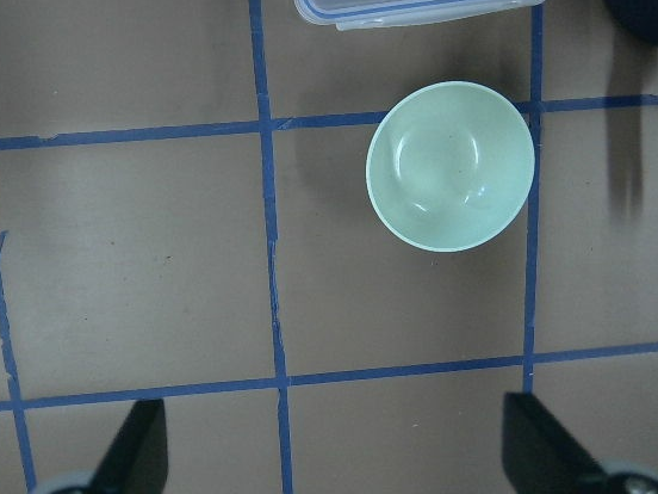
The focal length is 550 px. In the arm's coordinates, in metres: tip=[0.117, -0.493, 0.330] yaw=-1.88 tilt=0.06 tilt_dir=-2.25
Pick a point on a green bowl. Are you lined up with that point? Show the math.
Green bowl: pixel (449, 159)
Going straight down, the gripper lands at: (283, 223)
Error right in the picture ≈ 0.148 m
Error up in the picture ≈ 0.053 m
Picture right, in the arm's axes = (cos(yaw), sin(yaw)) = (cos(-1.88), sin(-1.88)) = (-0.304, -0.953)
Picture up, in the arm's axes = (-sin(yaw), cos(yaw)) = (0.953, -0.304)
Move = error right × picture right + error up × picture up = 0.148 × (-0.304, -0.953) + 0.053 × (0.953, -0.304) = (0.006, -0.157) m
New position = tip + move = (0.117, -0.493) + (0.006, -0.157) = (0.123, -0.650) m
Distance to move = √(0.006² + (-0.157)²) = 0.157 m
Lined up (within 0.02 m)? 0.157 ≥ 0.02, so no
